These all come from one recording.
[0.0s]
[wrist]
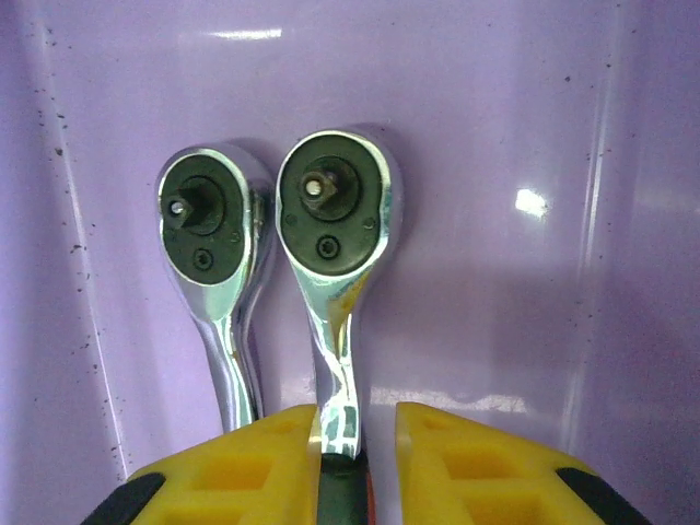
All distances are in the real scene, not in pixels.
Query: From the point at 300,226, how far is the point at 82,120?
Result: approx. 7.3 centimeters
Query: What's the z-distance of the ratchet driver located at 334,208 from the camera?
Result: approx. 8.4 centimeters
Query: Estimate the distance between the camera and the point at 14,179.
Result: approx. 12.1 centimeters
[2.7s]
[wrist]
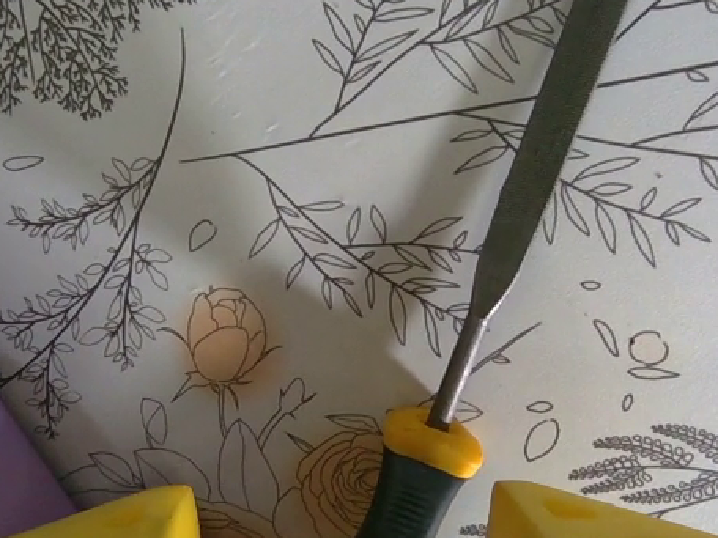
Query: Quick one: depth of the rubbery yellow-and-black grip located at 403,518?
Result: approx. 10.6 centimeters
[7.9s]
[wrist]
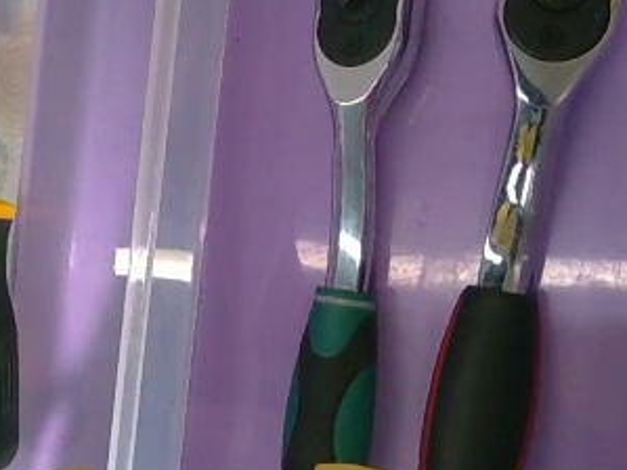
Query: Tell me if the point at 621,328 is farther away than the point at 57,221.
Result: yes
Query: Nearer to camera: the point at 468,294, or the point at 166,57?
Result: the point at 166,57
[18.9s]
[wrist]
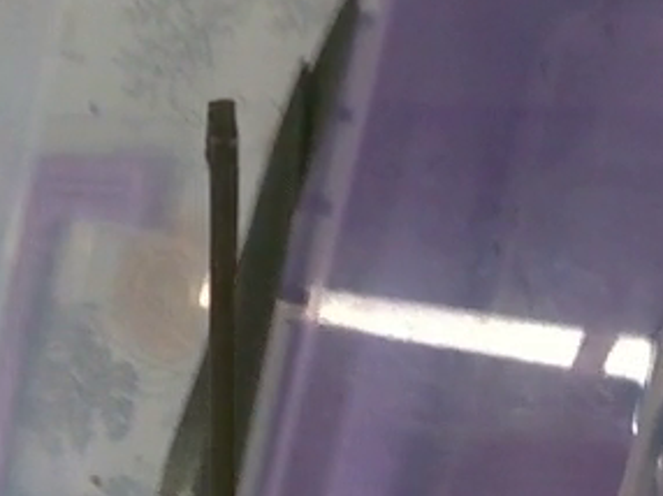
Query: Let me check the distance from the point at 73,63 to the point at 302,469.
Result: approx. 16.7 centimeters
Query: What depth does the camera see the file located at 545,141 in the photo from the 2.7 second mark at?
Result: approx. 9.6 centimeters
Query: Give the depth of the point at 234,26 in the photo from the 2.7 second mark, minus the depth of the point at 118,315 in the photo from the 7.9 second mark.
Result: -6.1 centimeters
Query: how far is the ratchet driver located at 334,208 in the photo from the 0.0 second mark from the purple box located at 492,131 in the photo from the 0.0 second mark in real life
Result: approx. 4.0 centimeters
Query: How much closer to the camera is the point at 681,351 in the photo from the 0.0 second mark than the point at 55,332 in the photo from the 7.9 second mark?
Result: 7.3 centimeters
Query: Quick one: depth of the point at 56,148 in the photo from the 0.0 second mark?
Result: approx. 11.6 centimeters
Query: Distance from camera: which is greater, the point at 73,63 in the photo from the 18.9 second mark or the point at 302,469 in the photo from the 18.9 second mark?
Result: the point at 73,63 in the photo from the 18.9 second mark
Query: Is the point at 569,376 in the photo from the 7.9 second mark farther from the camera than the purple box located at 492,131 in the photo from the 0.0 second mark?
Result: yes
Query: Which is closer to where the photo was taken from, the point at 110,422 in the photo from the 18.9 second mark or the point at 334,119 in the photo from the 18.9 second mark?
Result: the point at 334,119 in the photo from the 18.9 second mark
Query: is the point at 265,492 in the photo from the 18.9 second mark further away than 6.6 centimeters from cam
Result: yes
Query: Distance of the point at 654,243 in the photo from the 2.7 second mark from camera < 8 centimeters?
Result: no
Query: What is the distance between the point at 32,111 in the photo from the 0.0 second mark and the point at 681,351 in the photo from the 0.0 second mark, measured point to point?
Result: approx. 17.6 centimeters
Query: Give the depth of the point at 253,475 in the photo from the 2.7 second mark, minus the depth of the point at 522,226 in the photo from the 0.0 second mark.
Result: 2.3 centimeters
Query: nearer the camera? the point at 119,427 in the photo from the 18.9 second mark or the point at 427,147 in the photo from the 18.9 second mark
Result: the point at 427,147 in the photo from the 18.9 second mark
